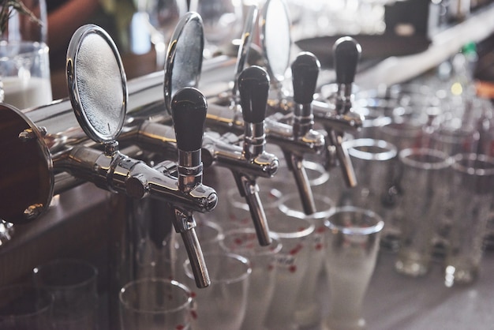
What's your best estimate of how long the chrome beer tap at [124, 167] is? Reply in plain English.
The physical length of the chrome beer tap at [124, 167] comes to roughly 0.281 m.

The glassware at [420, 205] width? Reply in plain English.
Side to side, the width of the glassware at [420, 205] is about 0.078 m.

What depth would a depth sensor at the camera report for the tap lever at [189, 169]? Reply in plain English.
The camera is separated from the tap lever at [189, 169] by 1.034 m.

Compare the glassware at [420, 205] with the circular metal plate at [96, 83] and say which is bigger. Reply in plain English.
Physically, out of the circular metal plate at [96, 83] and the glassware at [420, 205], the larger is the glassware.

